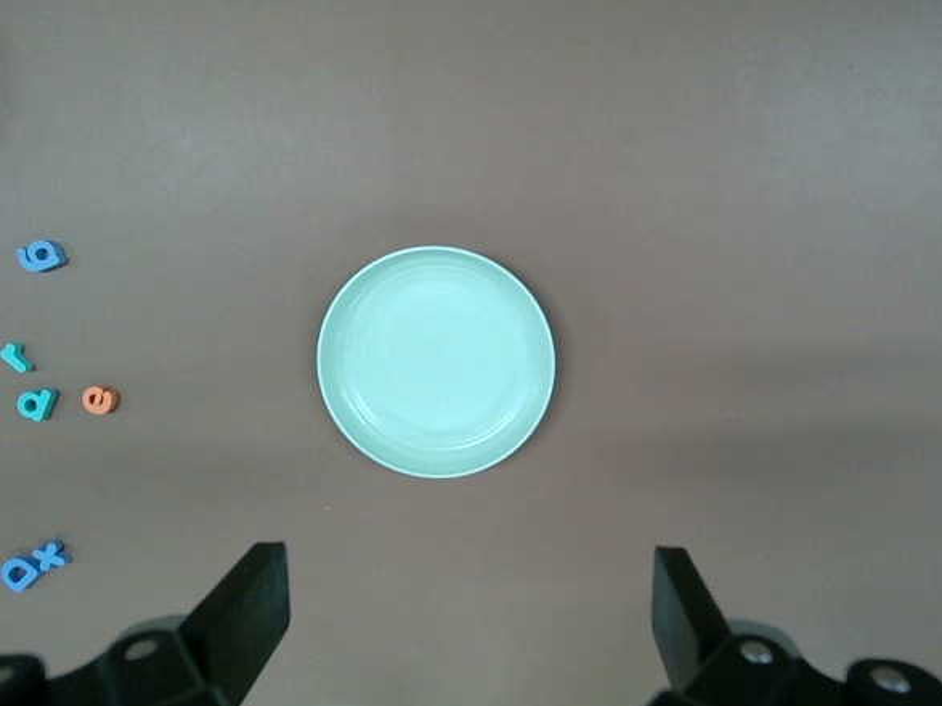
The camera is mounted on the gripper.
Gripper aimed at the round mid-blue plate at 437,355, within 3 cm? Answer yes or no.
No.
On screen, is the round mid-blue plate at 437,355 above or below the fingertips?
Above.
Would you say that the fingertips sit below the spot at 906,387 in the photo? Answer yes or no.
Yes.
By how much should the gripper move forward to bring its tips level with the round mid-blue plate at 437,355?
37.4 cm.
